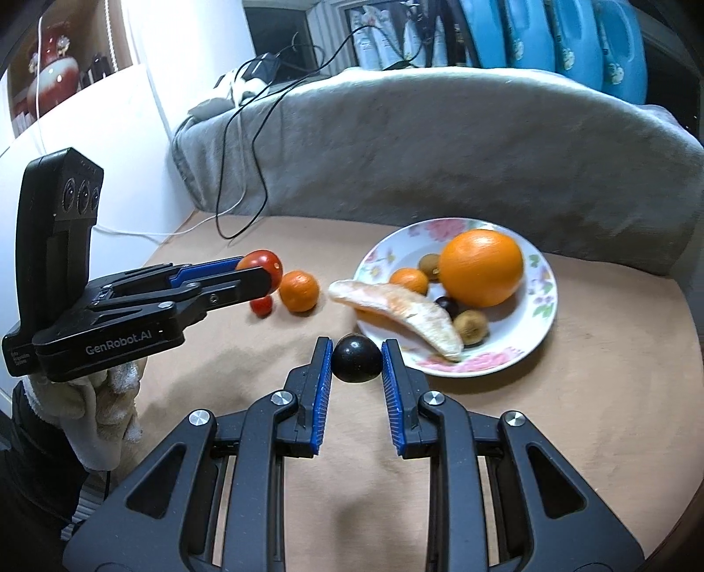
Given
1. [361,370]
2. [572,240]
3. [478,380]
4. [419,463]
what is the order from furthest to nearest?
[572,240] → [478,380] → [419,463] → [361,370]

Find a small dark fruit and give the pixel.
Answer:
(357,359)

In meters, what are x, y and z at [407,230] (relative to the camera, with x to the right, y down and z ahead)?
(0.057, -0.050, 0.281)

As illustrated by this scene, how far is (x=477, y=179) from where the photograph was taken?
0.247 meters

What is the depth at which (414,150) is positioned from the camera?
0.846 feet

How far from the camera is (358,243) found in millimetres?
331

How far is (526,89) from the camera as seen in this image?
0.159 m

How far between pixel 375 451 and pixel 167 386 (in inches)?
8.67

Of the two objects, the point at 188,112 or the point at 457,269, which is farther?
the point at 188,112

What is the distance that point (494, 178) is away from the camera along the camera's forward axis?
0.237 metres

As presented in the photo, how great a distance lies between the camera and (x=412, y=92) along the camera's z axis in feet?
0.700

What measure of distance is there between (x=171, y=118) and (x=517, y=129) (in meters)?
0.591

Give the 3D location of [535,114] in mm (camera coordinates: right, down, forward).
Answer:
(164, -147, 170)

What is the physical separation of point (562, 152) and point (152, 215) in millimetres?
648

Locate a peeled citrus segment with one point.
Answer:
(405, 313)

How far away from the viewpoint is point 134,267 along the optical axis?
0.406m

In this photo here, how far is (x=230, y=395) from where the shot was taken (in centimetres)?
20.8

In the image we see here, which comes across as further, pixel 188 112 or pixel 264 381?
pixel 188 112

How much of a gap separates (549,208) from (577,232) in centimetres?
4.6
